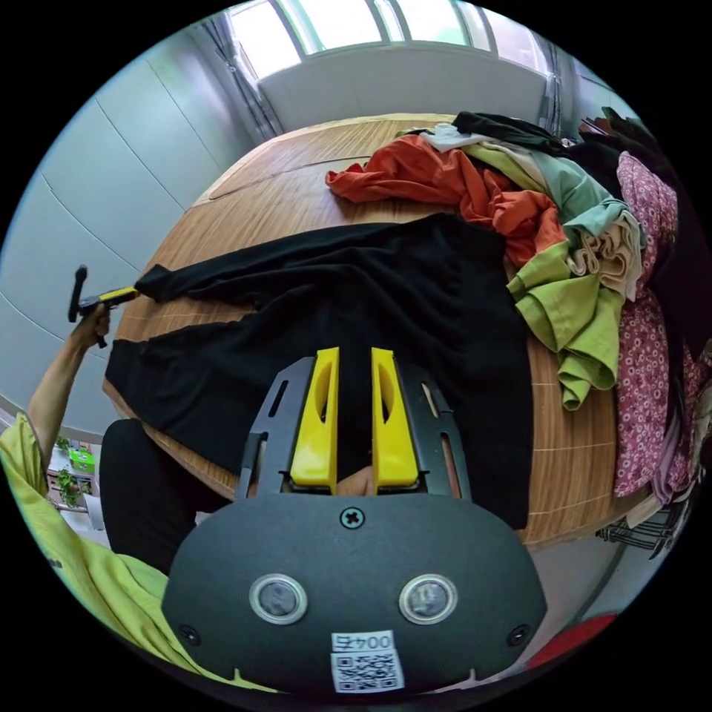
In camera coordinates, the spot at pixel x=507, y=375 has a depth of 24cm.
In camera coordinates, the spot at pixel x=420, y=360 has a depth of 27cm.
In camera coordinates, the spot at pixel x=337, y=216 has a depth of 42cm.
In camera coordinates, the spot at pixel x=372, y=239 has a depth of 35cm.
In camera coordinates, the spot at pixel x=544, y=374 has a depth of 23cm.
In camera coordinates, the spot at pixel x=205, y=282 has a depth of 43cm.
